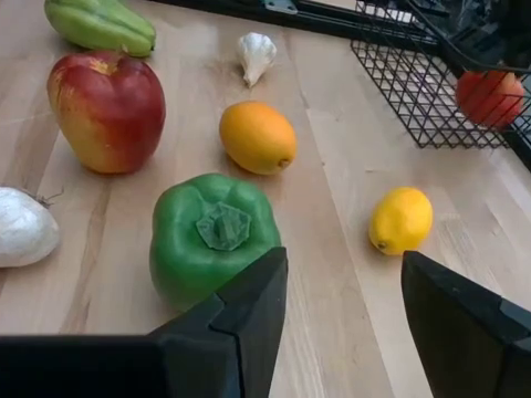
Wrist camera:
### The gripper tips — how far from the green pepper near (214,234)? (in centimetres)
~10.5 centimeters

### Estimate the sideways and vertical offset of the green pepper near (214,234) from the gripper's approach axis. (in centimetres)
left: 6.4 centimeters, down: 2.9 centimeters

